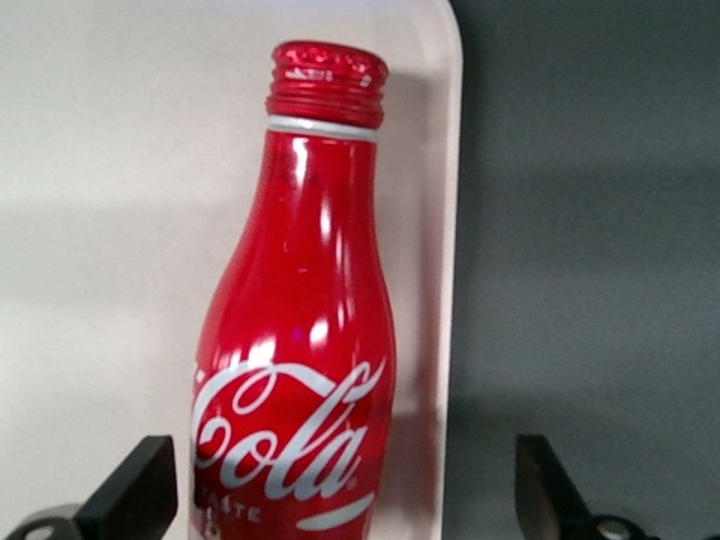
### Give me the range from the camera to the tray at x=69, y=186. No need to be exact.
7 inches.

### Give a pixel on the coke bottle, and its distance along the optical axis in inches.
x=297, y=383, 5 inches

### Is the spot at x=272, y=132 farther from the camera than the spot at x=483, y=98?
no

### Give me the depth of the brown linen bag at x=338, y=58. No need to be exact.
The camera can't see the brown linen bag from here.

### Roughly how far is the spot at x=617, y=47 from the spot at x=68, y=198 in the actual scene? No need to be exact.
Approximately 7 inches.

